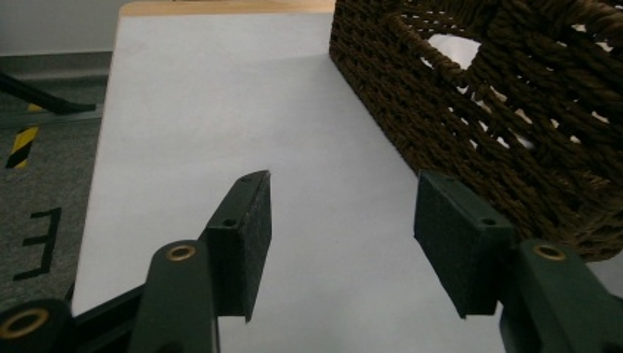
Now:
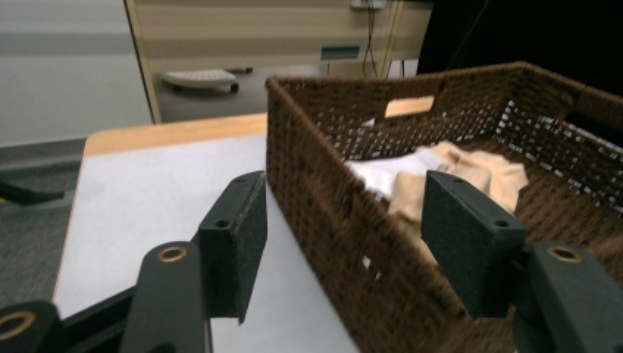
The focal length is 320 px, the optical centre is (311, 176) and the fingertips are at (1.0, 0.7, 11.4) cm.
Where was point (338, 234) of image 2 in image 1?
[452, 72]
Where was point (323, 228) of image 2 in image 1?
[424, 75]
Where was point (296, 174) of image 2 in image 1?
[383, 19]
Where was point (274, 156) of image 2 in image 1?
[346, 14]
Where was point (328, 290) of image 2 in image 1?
[416, 161]
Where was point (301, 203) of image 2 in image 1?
[388, 57]
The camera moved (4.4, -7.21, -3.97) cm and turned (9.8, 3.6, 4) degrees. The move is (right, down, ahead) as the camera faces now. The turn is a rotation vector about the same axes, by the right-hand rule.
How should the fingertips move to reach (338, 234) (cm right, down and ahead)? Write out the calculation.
In image 1: (452, 72)
Lens distortion: small
Corrected for the turn = (452, 72) rotated by (-9.8, -3.6, -4) degrees = (418, 123)
Parallax in y = 123 - 234 = -111 px
Pixels from centre = 123 - 176 = -53 px
Depth = (focal length * move down - pixels from centre * move ahead) / parallax = (320 * (-7.21) - (-53) * (-3.97)) / (-111) = (-2307.2 - 210.41) / (-111) = -2517.61 / (-111) = 22.7 cm
Right of the camera = (x - centre x) * depth / focal length = (338 - 311) * 22.7 / 320 = 1.9 cm
Down from the camera = (y - centre y) * depth / focal length = (234 - 176) * 22.7 / 320 = 4.1 cm
From the fingertips = (right, down, depth) - fingertips = (1.9, 4.1, 22.7) - (1.0, 0.7, 11.4) = (0.9, 3.4, 11.3) cm
Between the fingers? no
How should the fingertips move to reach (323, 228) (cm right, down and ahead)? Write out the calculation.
In image 1: (424, 75)
Lens distortion: small
Corrected for the turn = (424, 75) rotated by (-9.8, -3.6, -4) degrees = (393, 128)
Parallax in y = 128 - 228 = -100 px
Pixels from centre = 128 - 176 = -48 px
Depth = (focal length * move down - pixels from centre * move ahead) / parallax = (320 * (-7.21) - (-48) * (-3.97)) / (-100) = (-2307.2 - 190.56) / (-100) = -2497.76 / (-100) = 25.0 cm
Right of the camera = (x - centre x) * depth / focal length = (323 - 311) * 25.0 / 320 = 0.9 cm
Down from the camera = (y - centre y) * depth / focal length = (228 - 176) * 25.0 / 320 = 4.1 cm
From the fingertips = (right, down, depth) - fingertips = (0.9, 4.1, 25.0) - (1.0, 0.7, 11.4) = (-0.1, 3.4, 13.6) cm
Between the fingers? no
